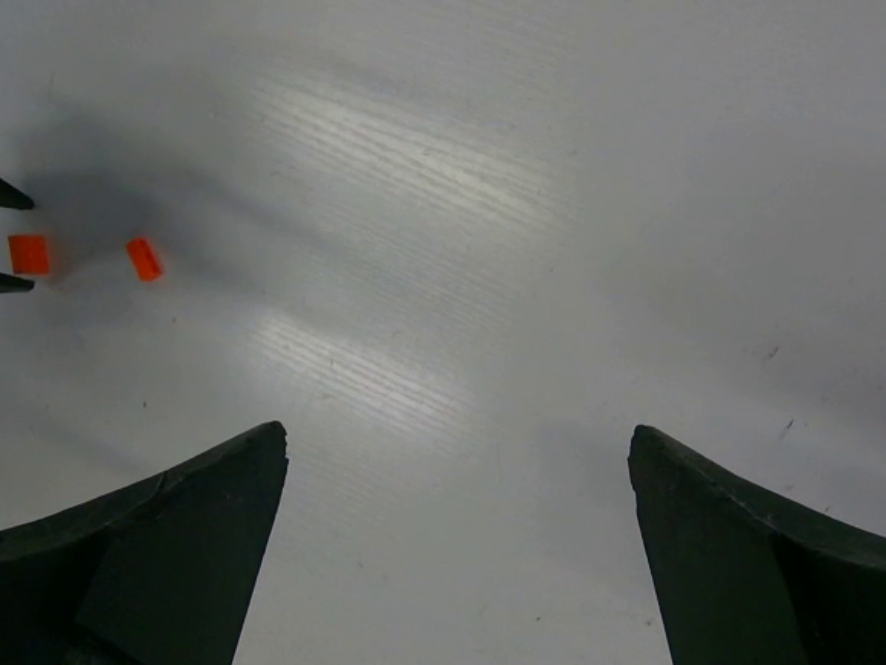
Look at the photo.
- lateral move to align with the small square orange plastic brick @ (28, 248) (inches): left 10.8
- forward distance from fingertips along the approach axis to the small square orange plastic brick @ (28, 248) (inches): 8.2
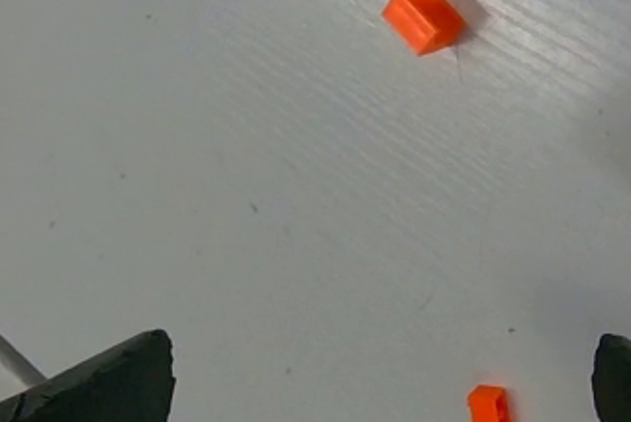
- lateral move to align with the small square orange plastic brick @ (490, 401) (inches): right 1.3
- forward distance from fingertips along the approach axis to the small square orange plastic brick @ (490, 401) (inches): 1.7
